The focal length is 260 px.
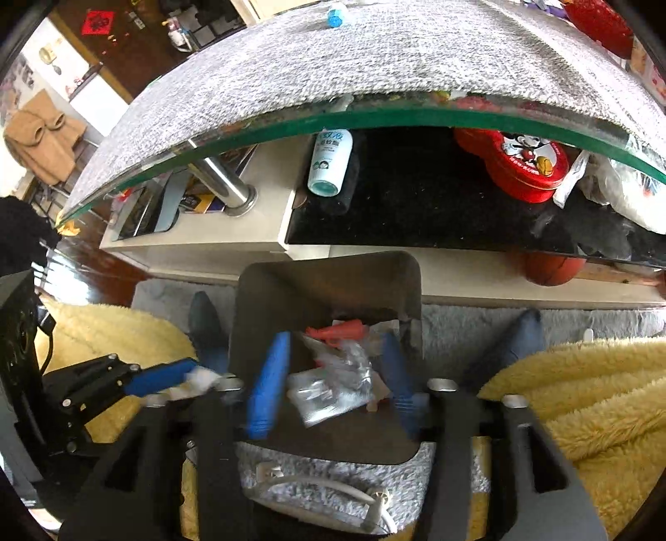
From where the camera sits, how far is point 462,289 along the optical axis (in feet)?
1.21

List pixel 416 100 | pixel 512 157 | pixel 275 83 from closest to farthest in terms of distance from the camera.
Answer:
pixel 416 100, pixel 275 83, pixel 512 157

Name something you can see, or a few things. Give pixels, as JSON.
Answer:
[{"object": "clear crinkled plastic wrapper", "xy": [333, 387]}, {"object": "bin", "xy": [329, 283]}]

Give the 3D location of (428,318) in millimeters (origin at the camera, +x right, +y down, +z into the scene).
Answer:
(163, 76, 409)

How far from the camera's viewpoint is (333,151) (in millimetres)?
272

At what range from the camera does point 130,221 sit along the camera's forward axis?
409 mm

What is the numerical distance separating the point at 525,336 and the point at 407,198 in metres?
0.30

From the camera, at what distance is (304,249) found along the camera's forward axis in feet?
1.02

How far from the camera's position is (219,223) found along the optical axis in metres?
0.33

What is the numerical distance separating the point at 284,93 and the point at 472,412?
0.17m

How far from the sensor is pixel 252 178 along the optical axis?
1.109ft

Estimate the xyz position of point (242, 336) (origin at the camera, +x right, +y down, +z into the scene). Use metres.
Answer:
(-0.097, 0.068, 0.257)

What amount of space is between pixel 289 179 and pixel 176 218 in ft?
0.67

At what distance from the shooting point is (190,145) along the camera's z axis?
0.14 m

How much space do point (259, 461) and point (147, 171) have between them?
20.67 inches

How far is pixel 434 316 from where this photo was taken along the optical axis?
0.41 metres

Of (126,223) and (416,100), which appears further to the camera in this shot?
(126,223)

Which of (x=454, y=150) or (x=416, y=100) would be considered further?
(x=454, y=150)
